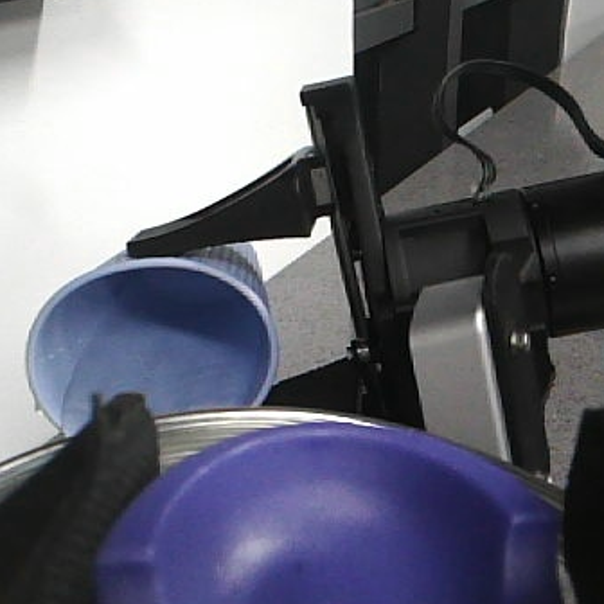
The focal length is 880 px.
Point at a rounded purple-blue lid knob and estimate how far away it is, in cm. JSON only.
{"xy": [333, 554], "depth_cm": 11.0}
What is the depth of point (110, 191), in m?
0.60
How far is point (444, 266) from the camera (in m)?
0.31
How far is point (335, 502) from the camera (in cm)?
11.4
